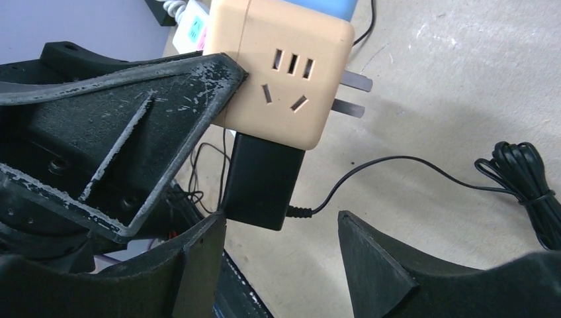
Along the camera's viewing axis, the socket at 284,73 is 11.3 centimeters out.
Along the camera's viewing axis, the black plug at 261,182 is 13.6 centimeters out.
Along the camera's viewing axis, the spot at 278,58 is 11.3 centimeters out.
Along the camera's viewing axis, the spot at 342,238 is 13.7 centimeters out.
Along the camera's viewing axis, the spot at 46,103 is 10.6 centimeters out.
